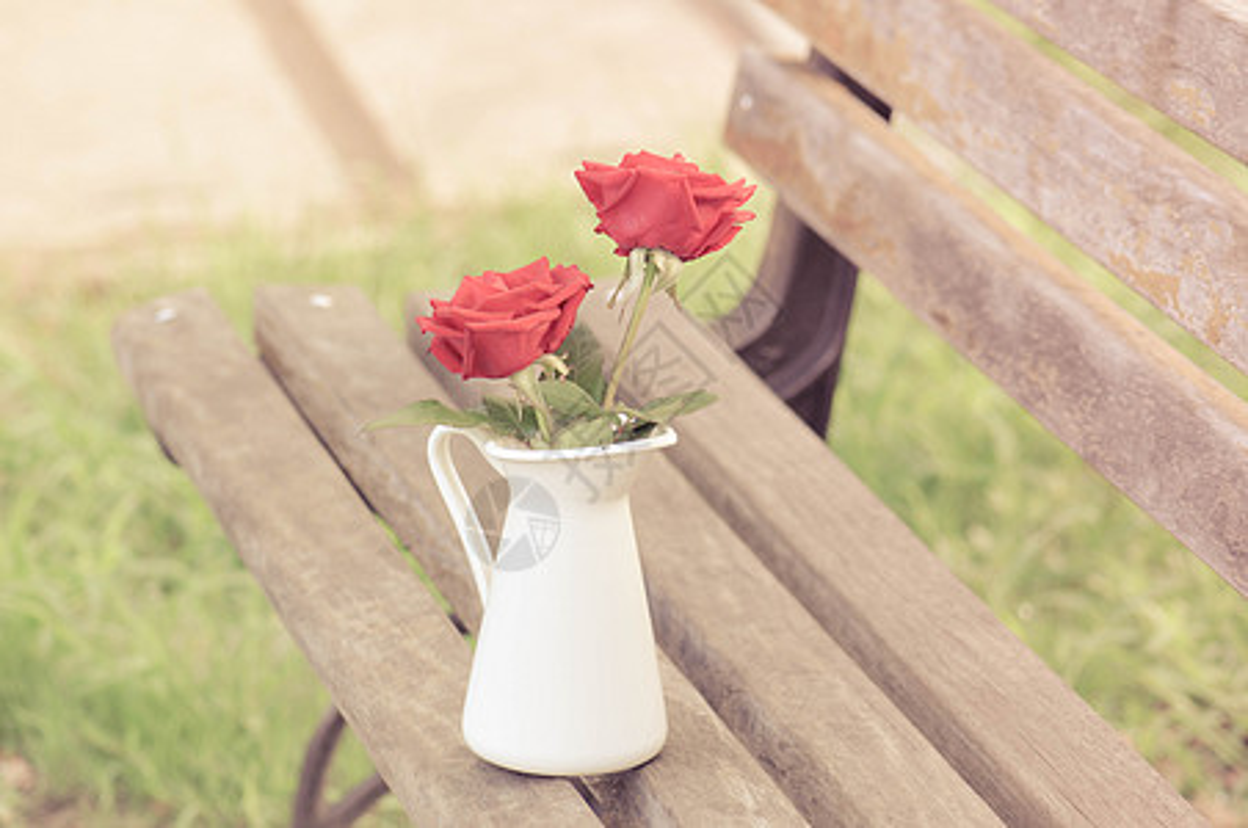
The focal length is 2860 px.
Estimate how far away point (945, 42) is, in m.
1.932
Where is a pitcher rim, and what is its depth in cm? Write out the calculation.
Pixel: (581, 451)
Edges: (487, 454), (675, 442)
Apparent span = √((675 − 487)² + (454 − 442)²) = 188 px
True span ≈ 9.4 cm
Distance from the camera = focal length × true span ÷ apparent span = 2860 × 9.4 ÷ 188 = 143.0 cm
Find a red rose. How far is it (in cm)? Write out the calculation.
Pixel: (664, 205)
Edges: (581, 186), (749, 219)
Apparent span = √((749 − 581)² + (219 − 186)²) = 171 px
True span ≈ 8.4 cm
Distance from the camera = focal length × true span ÷ apparent span = 2860 × 8.4 ÷ 171 = 140.5 cm
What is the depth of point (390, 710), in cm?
153.1
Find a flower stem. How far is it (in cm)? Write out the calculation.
Pixel: (630, 332)
Edges: (606, 407), (652, 255)
Apparent span = √((652 − 606)² + (407 − 255)²) = 159 px
True span ≈ 7.9 cm
Distance from the camera = focal length × true span ÷ apparent span = 2860 × 7.9 ÷ 159 = 142.1 cm
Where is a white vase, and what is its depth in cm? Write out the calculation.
Pixel: (559, 611)
Edges: (542, 451), (575, 774)
Apparent span = √((575 − 542)² + (774 − 451)²) = 325 px
True span ≈ 16.3 cm
Distance from the camera = focal length × true span ÷ apparent span = 2860 × 16.3 ÷ 325 = 143.4 cm
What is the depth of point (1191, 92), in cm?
167.6
